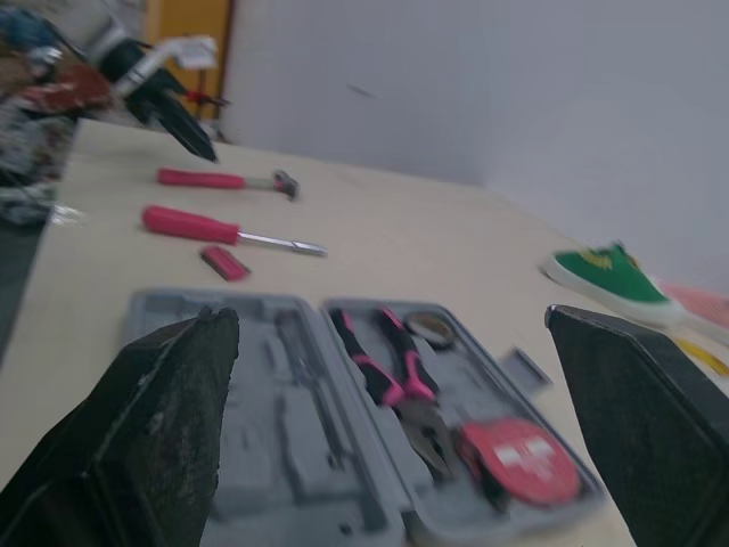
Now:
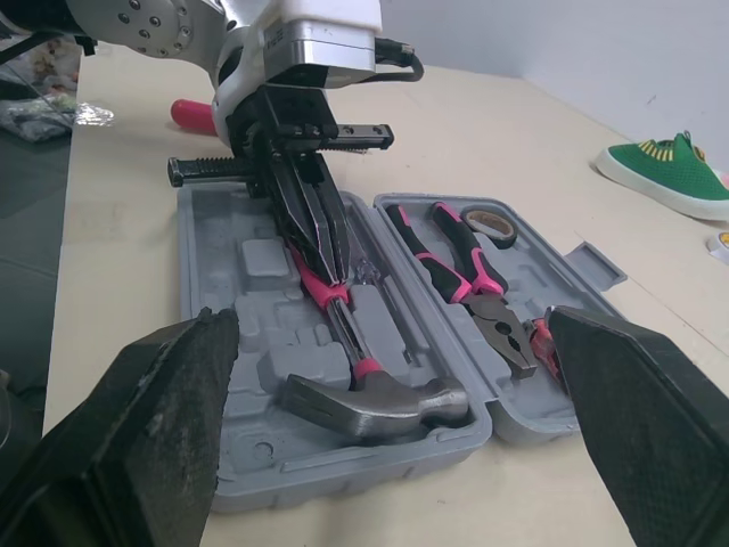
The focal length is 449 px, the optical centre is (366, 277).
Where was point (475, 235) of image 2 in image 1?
[414, 338]
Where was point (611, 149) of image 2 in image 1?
[556, 256]
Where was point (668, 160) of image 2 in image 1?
[606, 266]
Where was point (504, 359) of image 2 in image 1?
[426, 464]
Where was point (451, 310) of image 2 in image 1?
[380, 414]
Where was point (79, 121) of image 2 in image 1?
[53, 220]
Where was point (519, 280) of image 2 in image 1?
[454, 384]
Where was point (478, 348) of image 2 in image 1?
[401, 452]
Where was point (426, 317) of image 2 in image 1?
[353, 421]
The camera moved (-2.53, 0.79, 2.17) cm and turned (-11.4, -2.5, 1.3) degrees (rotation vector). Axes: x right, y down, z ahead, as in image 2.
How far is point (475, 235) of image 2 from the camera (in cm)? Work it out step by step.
In image 1: (414, 338)
Lens distortion: small
Without the rotation = (414, 338) rotated by (11.4, 2.5, -1.3) degrees = (434, 247)
Parallax in x = 434 - 475 = -41 px
Pixels from centre = 434 - 366 = 68 px
Depth = (focal length · move right - pixels from centre · move ahead) / parallax = (449 · (-2.53) - 68 · 2.17) / (-41) = (-1135.97 - 147.56) / (-41) = -1283.53 / (-41) = 31.3 cm
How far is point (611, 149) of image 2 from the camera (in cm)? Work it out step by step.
In image 1: (556, 256)
Lens distortion: small
Without the rotation = (556, 256) rotated by (11.4, 2.5, -1.3) degrees = (584, 158)
Parallax in x = 584 - 611 = -27 px
Pixels from centre = 584 - 366 = 218 px
Depth = (focal length · move right - pixels from centre · move ahead) / parallax = (449 · (-2.53) - 218 · 2.17) / (-27) = (-1135.97 - 473.06) / (-27) = -1609.03 / (-27) = 59.6 cm
